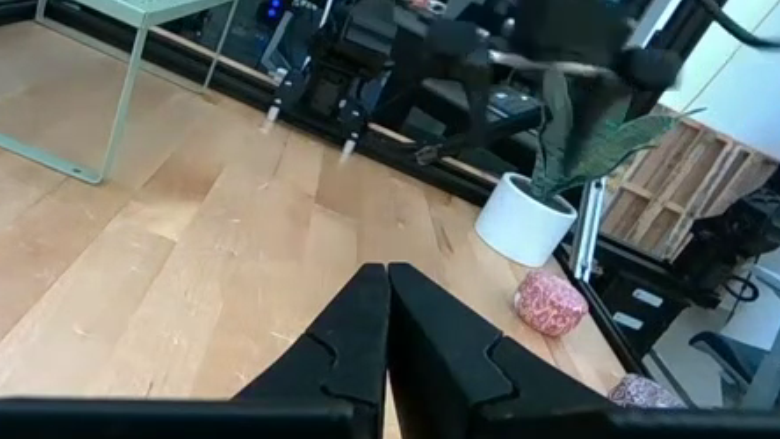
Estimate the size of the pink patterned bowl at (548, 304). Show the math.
Real size ~ 5.8 cm
Opposite edges: (523, 283), (575, 325)
Size in the image = sqrt((575 - 523)**2 + (325 - 283)**2) = 67 px
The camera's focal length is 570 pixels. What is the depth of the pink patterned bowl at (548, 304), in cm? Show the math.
Distance = focal length * real size / size in the image = 570 * 5.8 / 67 = 49.3 cm
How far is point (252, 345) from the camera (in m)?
0.345
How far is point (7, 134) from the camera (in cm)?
43.3
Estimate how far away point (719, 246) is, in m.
0.770
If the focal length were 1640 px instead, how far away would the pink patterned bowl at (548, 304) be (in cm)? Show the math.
Distance = focal length * real size / size in the image = 1640 * 5.8 / 67 = 142.0 cm
